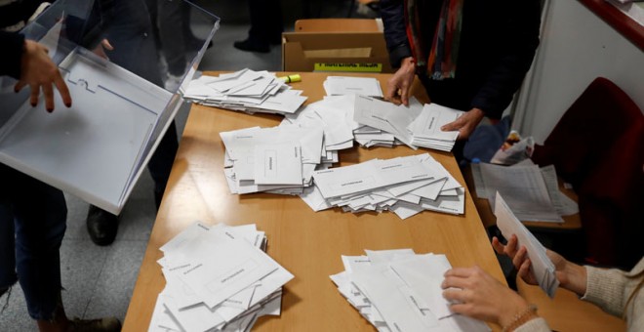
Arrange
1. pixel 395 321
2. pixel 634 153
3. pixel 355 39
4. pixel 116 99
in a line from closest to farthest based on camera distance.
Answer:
1. pixel 395 321
2. pixel 116 99
3. pixel 634 153
4. pixel 355 39

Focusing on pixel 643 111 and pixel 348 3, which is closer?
pixel 643 111

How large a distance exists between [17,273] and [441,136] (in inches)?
50.1

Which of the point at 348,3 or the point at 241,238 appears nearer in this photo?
the point at 241,238

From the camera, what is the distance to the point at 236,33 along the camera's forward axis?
395 centimetres

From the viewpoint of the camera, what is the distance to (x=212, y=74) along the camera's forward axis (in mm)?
1687

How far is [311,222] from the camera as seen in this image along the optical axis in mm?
1124

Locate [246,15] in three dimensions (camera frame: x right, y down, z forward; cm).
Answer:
(-67, -135, 425)

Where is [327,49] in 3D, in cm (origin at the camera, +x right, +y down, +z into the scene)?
(2, -49, 200)

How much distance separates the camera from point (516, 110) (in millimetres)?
2693

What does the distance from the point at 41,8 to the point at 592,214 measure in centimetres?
171

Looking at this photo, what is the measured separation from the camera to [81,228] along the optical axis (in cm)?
207

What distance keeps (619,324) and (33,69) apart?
150cm

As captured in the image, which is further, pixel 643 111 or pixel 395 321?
pixel 643 111

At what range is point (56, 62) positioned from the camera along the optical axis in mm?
1087

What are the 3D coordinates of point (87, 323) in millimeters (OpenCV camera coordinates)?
(-771, 518, 1565)

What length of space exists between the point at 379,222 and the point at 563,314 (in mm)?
575

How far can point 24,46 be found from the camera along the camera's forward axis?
943 mm

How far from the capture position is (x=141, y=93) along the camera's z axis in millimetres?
1212

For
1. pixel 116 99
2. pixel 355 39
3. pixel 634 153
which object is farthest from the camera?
pixel 355 39

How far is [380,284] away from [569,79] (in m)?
1.70

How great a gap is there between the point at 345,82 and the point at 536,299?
91 cm

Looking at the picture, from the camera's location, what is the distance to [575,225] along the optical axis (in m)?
1.60
